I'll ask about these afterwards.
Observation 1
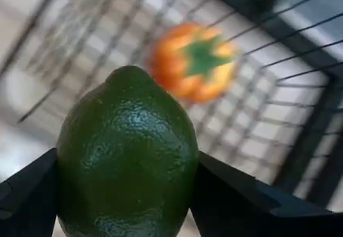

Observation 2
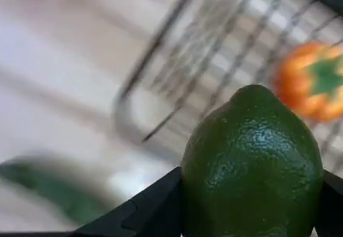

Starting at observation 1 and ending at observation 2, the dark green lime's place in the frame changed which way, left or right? right
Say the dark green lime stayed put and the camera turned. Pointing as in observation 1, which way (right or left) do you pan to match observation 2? left
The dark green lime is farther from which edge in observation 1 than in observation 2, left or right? right
